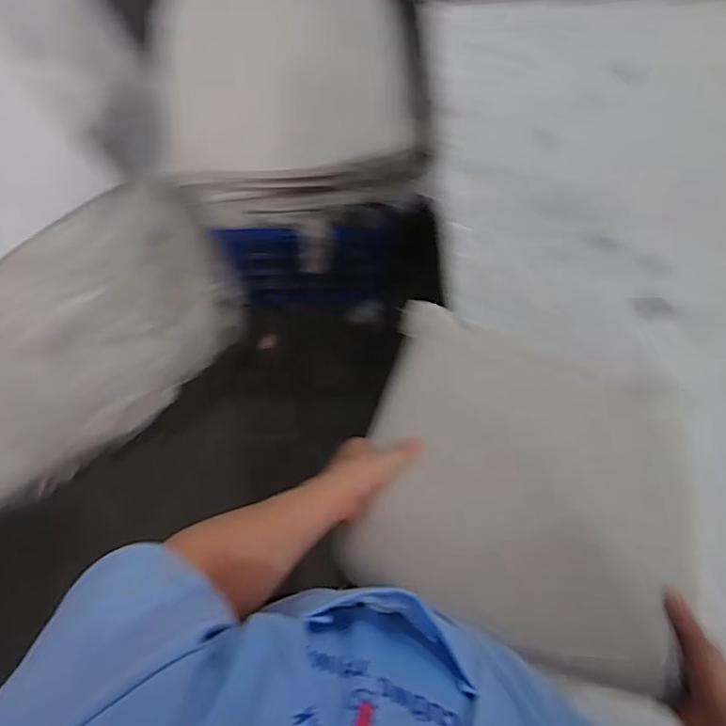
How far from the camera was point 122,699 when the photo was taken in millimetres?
212

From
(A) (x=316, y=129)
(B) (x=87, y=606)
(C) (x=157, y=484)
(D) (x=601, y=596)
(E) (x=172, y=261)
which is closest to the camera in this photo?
(B) (x=87, y=606)

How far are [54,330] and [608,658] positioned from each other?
48.33 inches

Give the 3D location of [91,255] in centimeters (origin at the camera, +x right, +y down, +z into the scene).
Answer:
(-61.0, -24.2, 126.5)

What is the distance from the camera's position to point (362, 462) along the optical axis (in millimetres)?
672

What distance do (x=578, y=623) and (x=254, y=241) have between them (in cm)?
102.0

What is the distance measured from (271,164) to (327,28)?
11.54 inches

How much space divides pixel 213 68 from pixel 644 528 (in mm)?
1201

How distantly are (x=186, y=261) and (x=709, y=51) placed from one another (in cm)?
112.5

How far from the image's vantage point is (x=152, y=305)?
1328 millimetres

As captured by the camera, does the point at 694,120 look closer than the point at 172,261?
Yes

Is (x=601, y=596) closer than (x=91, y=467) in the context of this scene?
Yes

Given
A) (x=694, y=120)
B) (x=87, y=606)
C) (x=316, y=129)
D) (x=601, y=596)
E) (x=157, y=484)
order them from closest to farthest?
(x=87, y=606) < (x=601, y=596) < (x=694, y=120) < (x=316, y=129) < (x=157, y=484)

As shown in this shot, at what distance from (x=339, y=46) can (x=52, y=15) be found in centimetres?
73.7

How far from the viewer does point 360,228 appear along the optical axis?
1.419m

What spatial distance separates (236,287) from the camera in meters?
1.414

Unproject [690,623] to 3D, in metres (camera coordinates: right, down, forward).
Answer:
(0.369, 0.293, 0.634)

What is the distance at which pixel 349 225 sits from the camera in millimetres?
1433

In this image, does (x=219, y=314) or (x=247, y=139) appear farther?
(x=219, y=314)

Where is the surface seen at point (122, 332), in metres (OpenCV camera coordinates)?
(-0.564, -0.072, 1.321)

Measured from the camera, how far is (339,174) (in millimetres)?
1206

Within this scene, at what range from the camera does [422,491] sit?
2.336ft

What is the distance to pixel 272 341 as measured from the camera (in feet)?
5.067
